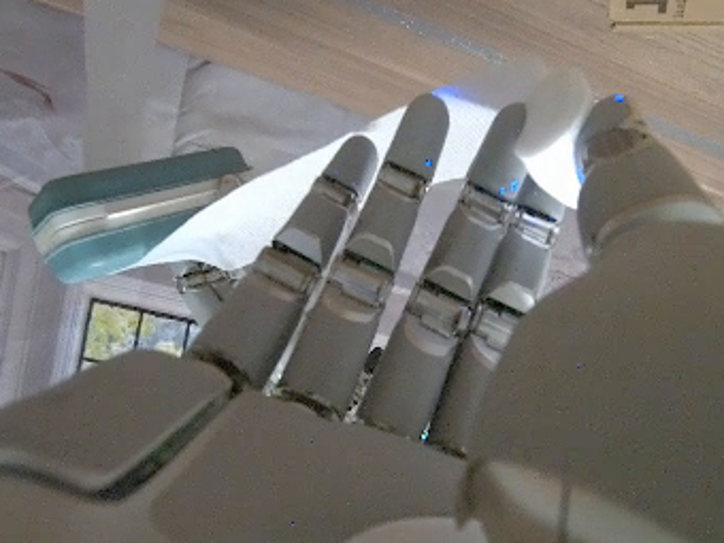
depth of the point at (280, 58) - 55.4 centimetres
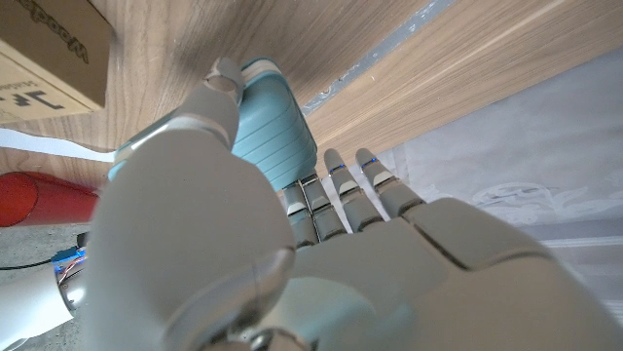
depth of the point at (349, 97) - 28.5 centimetres
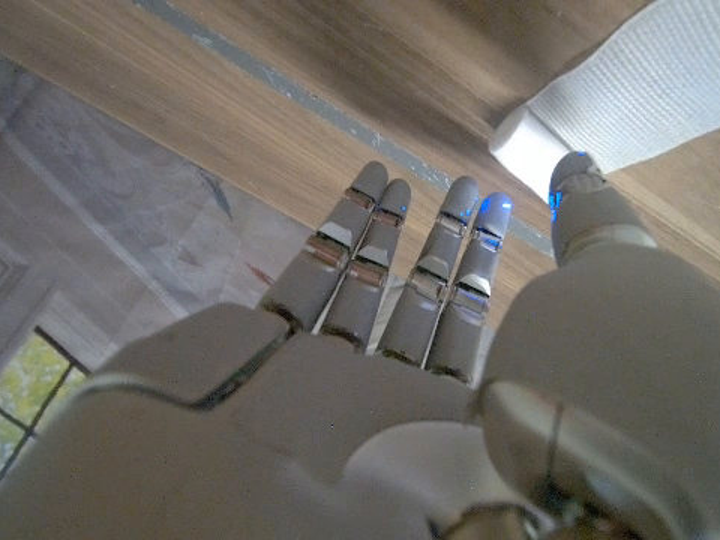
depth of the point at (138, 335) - 42.4 centimetres
